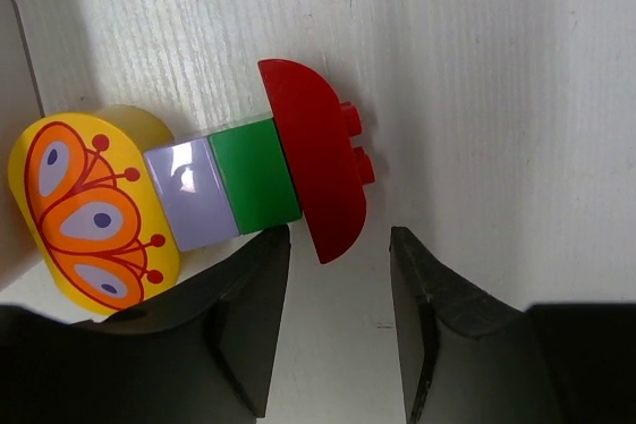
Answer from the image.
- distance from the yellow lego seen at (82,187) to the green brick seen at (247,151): 4.8cm.
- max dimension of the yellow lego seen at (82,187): 6.1cm.
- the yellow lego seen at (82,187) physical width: 3.9cm.
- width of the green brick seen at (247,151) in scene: 1.8cm.
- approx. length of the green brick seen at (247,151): 3.1cm.
